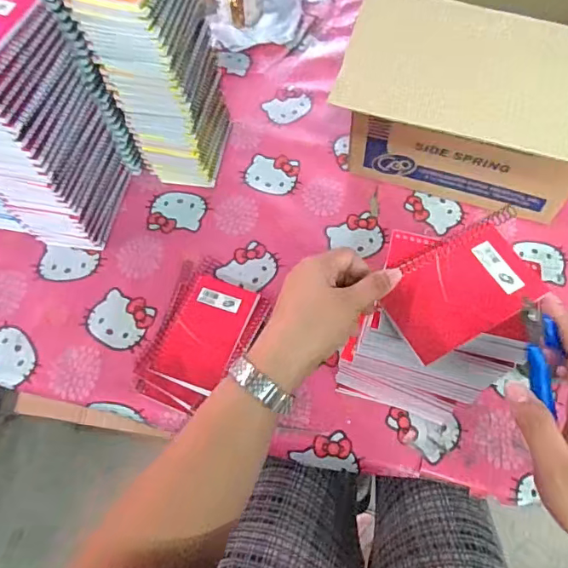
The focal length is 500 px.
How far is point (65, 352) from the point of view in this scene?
0.643 m

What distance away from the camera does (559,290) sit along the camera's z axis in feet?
2.146

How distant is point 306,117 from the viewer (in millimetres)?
818

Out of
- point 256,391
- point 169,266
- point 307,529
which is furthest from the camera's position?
point 169,266

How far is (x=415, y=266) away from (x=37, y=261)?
1.738 feet

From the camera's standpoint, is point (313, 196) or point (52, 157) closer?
point (52, 157)

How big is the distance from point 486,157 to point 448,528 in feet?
1.495

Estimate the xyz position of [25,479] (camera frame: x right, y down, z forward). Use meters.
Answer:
(-0.594, 0.455, 1.238)

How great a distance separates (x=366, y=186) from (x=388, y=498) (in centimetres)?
43.1

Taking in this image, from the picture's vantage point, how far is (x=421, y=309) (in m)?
0.401

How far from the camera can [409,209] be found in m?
0.722

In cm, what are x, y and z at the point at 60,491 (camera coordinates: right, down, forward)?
(-51.4, 48.8, 123.7)

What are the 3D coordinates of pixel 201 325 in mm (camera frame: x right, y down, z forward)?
(-92, 48, 597)

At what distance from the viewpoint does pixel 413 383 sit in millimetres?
517

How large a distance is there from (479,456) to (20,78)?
61.4 cm

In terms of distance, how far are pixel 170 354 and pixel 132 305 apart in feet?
0.396

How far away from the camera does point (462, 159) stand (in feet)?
2.162

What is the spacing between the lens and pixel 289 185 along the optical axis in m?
0.758

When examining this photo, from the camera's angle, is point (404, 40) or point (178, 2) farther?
point (178, 2)

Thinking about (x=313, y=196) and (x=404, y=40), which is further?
(x=313, y=196)

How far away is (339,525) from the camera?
1.992ft

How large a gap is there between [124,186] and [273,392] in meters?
0.509

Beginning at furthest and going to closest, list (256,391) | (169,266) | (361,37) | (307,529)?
(169,266), (307,529), (361,37), (256,391)
